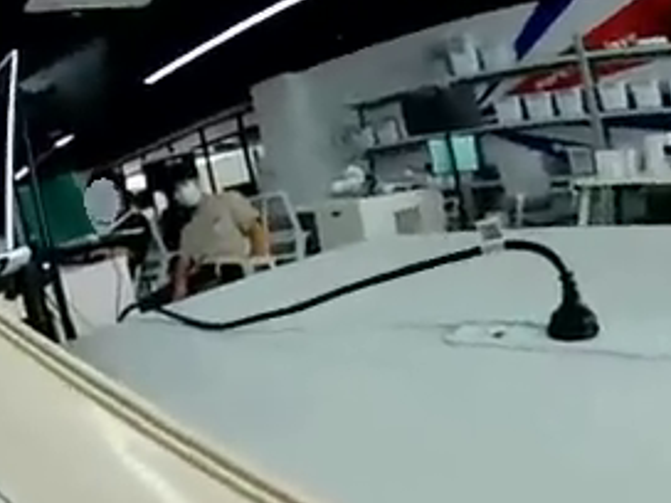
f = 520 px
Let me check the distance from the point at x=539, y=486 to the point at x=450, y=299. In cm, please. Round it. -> 31 cm
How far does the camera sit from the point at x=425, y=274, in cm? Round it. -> 61 cm
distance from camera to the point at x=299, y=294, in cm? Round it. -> 62 cm
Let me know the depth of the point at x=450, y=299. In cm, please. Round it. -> 48 cm
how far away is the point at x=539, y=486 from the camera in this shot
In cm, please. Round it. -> 17 cm
